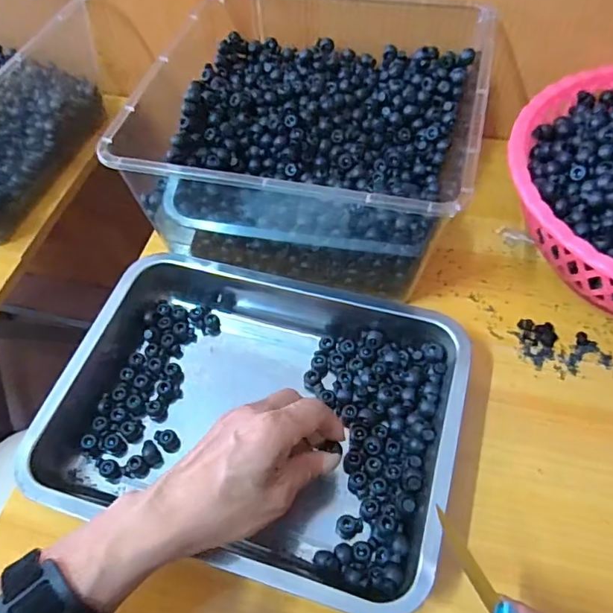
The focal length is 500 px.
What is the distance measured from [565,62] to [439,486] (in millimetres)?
459

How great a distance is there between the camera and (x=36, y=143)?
0.597 metres

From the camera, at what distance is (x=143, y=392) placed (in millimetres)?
435

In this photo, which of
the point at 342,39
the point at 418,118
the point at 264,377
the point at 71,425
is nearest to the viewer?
the point at 71,425

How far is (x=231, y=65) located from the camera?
1.922 ft

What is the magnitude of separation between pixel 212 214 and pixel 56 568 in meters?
0.312

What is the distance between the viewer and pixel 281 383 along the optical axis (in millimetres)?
444

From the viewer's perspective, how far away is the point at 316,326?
474mm

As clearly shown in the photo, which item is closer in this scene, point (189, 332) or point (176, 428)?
point (176, 428)

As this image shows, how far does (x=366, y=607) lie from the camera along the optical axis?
12.04 inches

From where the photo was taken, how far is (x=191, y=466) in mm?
301

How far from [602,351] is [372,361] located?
20.9cm

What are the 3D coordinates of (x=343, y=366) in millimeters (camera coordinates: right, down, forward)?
(33, 54, 447)

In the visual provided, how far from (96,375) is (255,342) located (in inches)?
5.70

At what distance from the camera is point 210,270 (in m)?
0.493

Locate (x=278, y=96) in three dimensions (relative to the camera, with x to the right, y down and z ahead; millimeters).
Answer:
(-31, -216, 548)

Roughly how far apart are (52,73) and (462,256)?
535 millimetres

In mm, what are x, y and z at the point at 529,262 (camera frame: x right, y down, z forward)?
(221, -41, 517)

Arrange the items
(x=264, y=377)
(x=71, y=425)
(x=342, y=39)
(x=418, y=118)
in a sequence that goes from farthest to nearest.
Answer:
(x=342, y=39)
(x=418, y=118)
(x=264, y=377)
(x=71, y=425)

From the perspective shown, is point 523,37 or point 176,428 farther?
point 523,37

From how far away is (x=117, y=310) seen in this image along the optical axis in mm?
447

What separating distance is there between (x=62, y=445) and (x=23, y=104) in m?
0.439

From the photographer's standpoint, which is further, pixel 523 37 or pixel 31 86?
pixel 31 86
